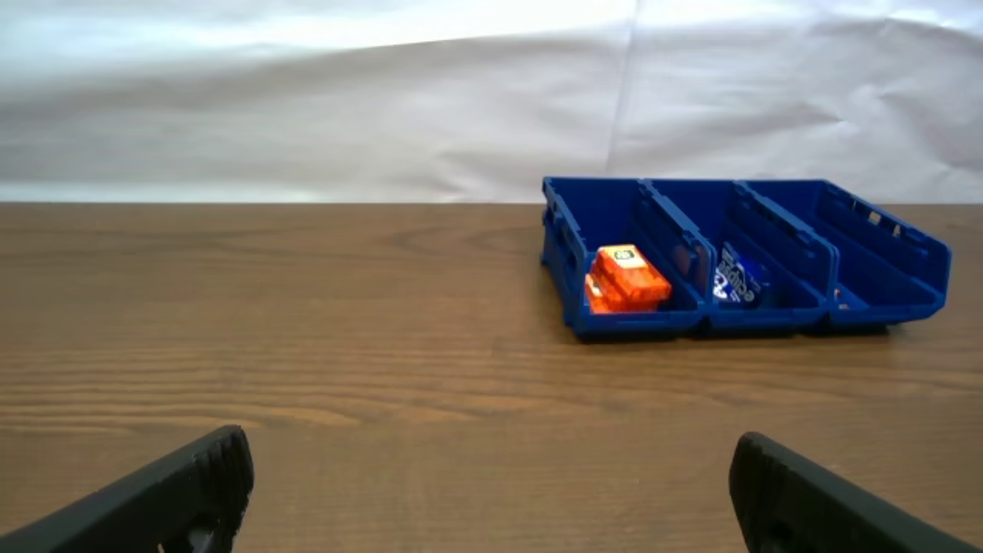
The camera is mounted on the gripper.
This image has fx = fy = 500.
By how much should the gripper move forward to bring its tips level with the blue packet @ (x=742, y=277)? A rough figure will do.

13 in.

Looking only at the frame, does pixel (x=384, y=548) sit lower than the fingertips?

Yes.

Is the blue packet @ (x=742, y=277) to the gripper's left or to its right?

For the blue packet @ (x=742, y=277), it's right.

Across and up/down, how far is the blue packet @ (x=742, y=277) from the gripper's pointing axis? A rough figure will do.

Move the gripper 8 in to the right and 5 in down.

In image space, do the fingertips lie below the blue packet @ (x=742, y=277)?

Yes.

